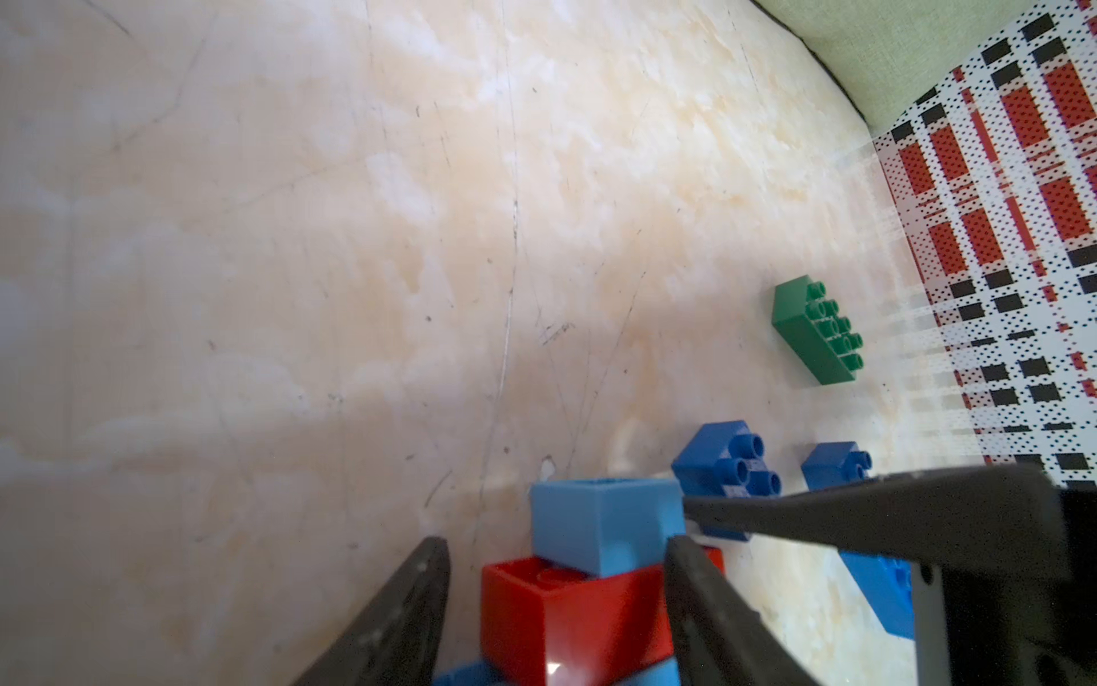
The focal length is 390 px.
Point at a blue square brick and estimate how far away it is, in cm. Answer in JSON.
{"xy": [603, 522], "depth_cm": 9.3}
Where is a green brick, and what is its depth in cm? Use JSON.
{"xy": [809, 322], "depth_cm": 22.3}
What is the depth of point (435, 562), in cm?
8.8
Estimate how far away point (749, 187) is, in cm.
26.1
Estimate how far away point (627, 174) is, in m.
0.186
